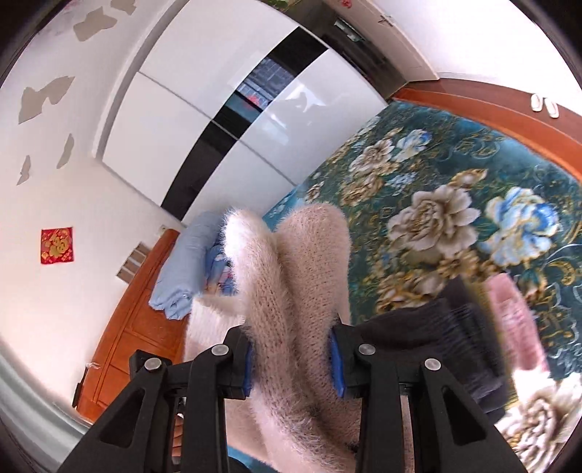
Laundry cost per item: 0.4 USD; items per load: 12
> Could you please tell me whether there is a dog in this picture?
No, there is no dog.
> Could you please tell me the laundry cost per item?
The laundry cost per item is 0.4 USD.
> Is the spot at pixel column 380, row 380 located more distant from the camera compared to the spot at pixel column 176, row 317?
no
> Which is at less depth: the wooden headboard at column 138, row 320 or the white wardrobe at column 218, row 109?
wooden headboard
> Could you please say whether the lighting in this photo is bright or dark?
Bright overall.
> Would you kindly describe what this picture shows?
A gripper holds a fluffy, pale pinkish-beige item over a bed with a floral cover and some folded cloth, in a white-walled room seen at a tilt.
> Is the spot at pixel column 261, row 150 less than 0.7 metres out from the lens?
no
> Tell me how far into the scene the spot at pixel column 255, row 196 sits, measured from the camera. Measure in metres. Just the number.
1.92
